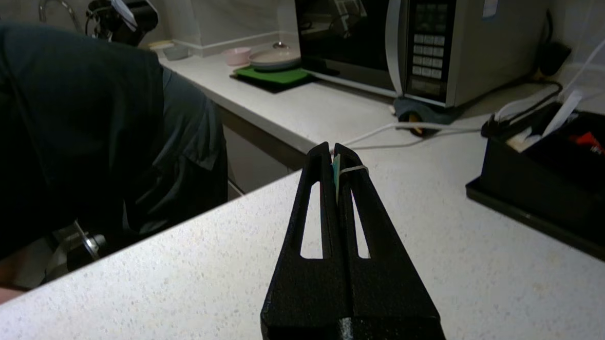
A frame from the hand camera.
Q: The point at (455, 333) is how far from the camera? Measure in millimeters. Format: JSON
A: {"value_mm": 283}
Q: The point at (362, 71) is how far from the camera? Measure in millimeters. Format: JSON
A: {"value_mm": 750}
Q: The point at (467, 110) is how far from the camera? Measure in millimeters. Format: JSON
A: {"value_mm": 658}
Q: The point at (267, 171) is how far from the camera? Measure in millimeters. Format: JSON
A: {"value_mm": 943}
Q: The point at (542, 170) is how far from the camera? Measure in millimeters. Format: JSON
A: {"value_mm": 347}
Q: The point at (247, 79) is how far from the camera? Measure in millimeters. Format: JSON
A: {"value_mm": 1041}
